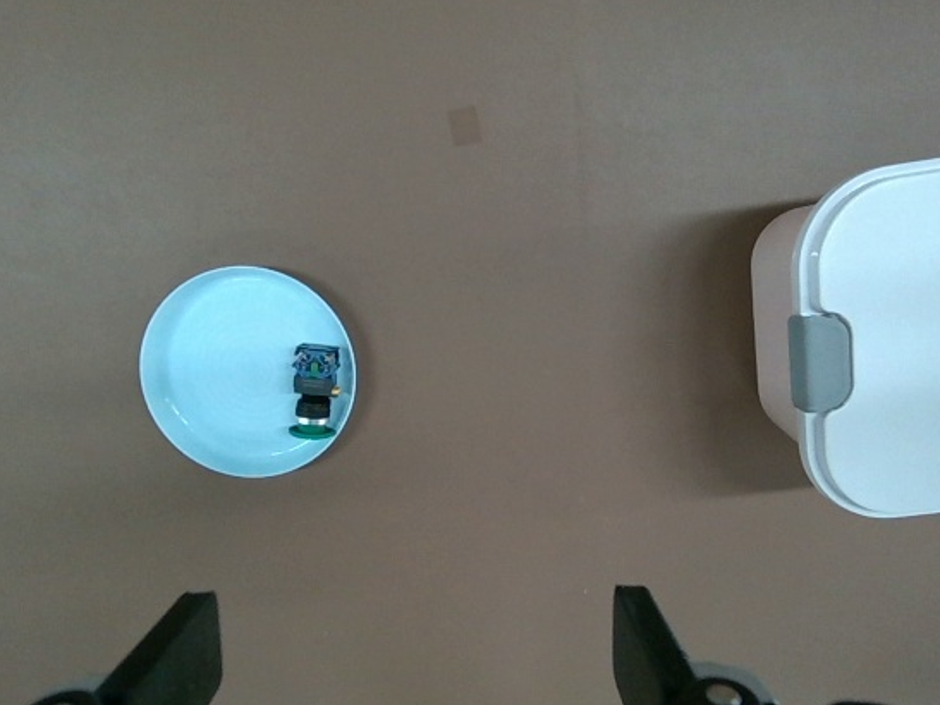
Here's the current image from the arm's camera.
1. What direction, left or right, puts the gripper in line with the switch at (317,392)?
Left.
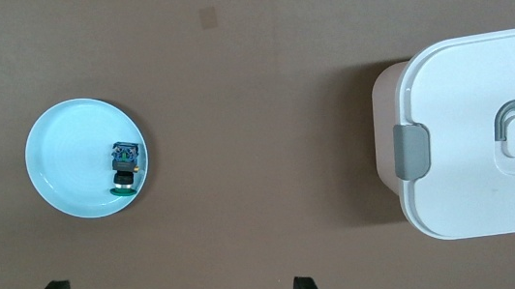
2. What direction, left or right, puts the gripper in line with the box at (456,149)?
Right.
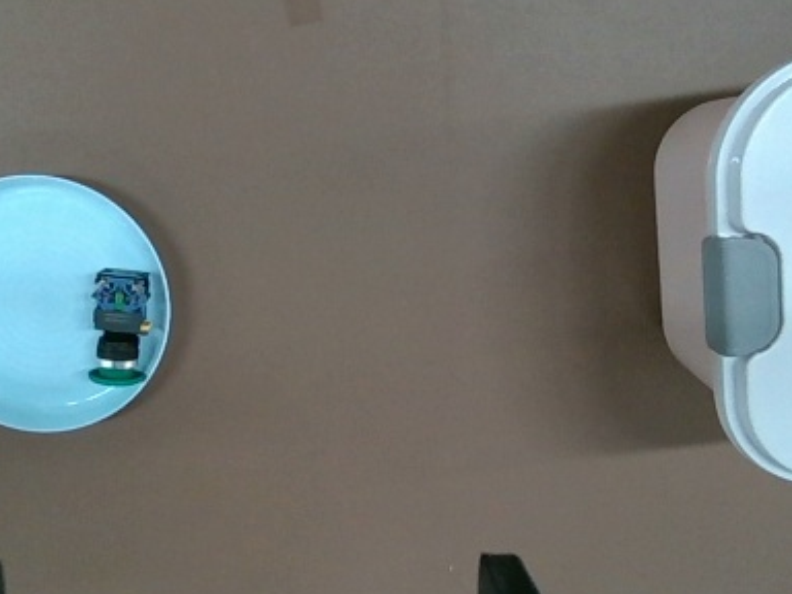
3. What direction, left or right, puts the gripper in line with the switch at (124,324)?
Left.
